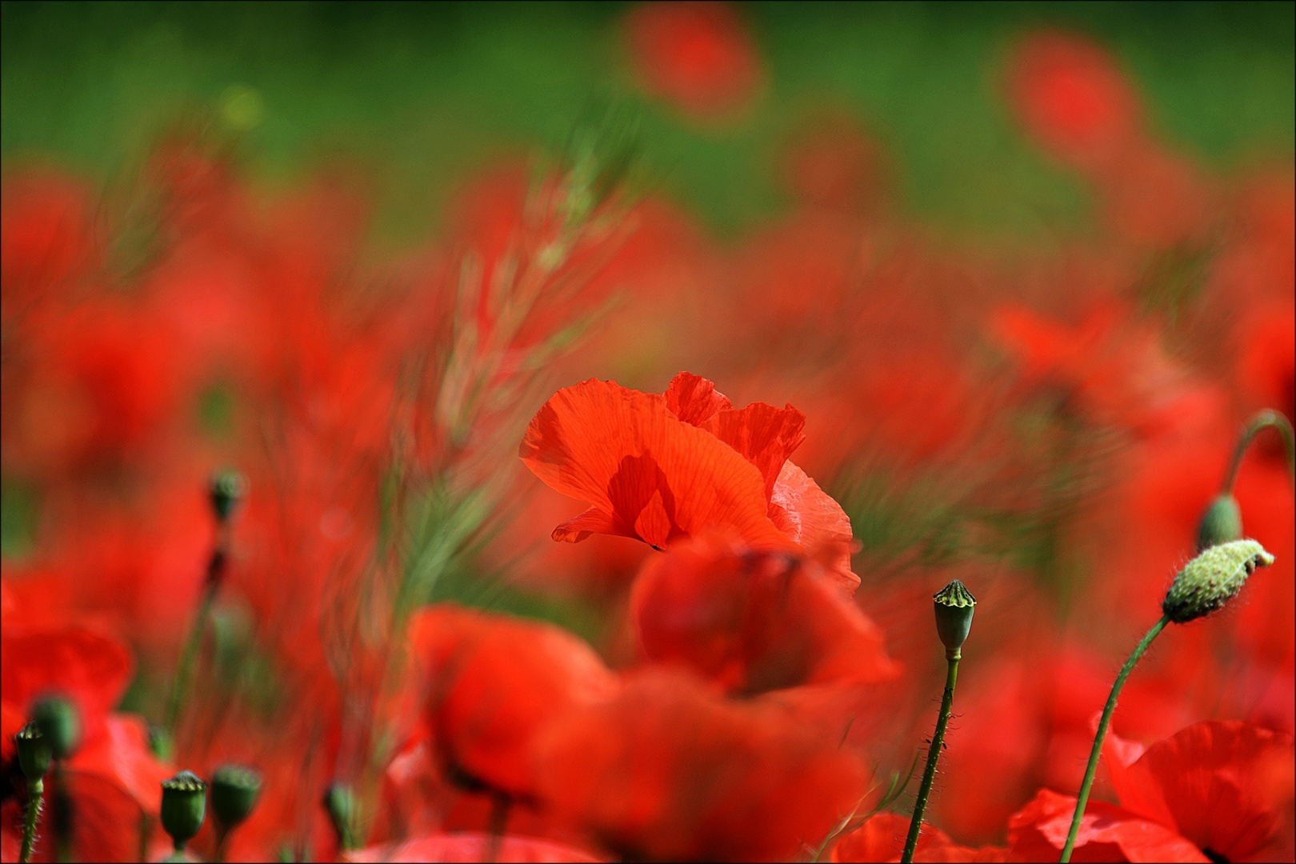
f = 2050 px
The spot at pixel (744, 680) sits 374 mm from the camera.
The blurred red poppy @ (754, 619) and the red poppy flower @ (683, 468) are 43 mm apart.
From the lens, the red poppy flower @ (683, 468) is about 400 mm away.
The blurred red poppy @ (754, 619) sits 370 mm from the camera.
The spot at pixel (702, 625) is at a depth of 372 mm.
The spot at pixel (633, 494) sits 413 mm from the camera.
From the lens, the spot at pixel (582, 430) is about 406 mm away.
